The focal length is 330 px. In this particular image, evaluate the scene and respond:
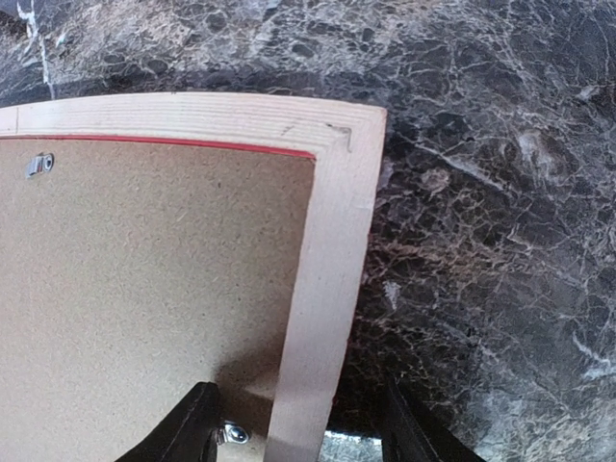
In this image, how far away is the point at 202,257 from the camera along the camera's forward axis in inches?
3.86

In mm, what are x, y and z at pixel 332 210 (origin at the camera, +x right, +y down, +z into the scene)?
(8, -5, 82)

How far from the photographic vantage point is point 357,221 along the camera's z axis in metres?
0.081

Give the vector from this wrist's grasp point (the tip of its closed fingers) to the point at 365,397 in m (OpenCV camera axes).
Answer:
(0.021, 0.002, 0.004)

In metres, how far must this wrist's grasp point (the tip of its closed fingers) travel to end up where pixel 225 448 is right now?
0.034

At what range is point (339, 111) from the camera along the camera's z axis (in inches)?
3.26

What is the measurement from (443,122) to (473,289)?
0.052 meters

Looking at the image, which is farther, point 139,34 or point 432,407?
point 139,34

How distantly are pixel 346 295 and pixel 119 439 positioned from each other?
0.359 feet

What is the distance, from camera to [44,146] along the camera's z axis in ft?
0.371

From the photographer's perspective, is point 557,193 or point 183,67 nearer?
point 557,193

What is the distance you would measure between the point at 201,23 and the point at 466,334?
5.84 inches

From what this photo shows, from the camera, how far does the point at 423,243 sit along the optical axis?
0.094m

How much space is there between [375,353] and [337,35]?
106 mm

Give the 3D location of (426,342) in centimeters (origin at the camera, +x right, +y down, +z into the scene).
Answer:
(4.0, 3.4, 9.4)

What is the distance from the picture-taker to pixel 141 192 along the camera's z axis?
0.337 feet

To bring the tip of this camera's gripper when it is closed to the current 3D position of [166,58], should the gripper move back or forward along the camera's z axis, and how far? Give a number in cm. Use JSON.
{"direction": "forward", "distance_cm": 1.9}

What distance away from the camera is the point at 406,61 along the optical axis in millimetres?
94

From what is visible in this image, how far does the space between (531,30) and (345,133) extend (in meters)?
0.087

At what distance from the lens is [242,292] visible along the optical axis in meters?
0.096

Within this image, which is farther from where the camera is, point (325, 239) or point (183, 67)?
point (183, 67)

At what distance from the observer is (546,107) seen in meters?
0.084

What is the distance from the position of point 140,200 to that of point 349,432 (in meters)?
0.107

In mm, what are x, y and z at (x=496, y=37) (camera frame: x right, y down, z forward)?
(69, -68, 87)

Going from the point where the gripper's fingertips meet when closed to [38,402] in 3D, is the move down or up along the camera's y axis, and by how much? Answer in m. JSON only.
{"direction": "down", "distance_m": 0.031}
